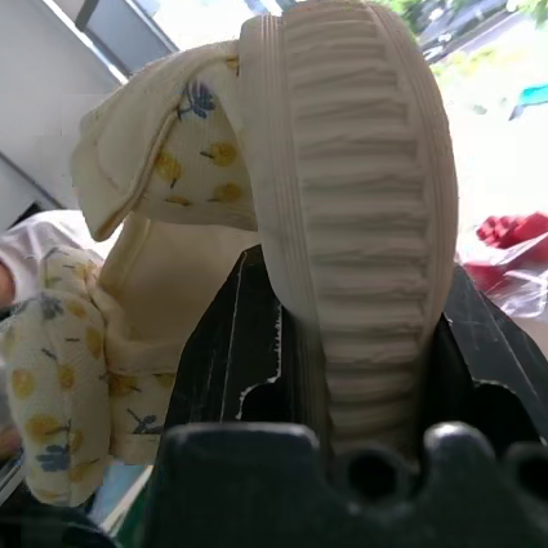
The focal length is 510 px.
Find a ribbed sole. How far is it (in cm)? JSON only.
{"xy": [348, 151], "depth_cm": 6.5}
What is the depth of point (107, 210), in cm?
9.5
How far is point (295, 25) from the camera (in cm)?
7.3
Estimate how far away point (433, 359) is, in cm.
6.8
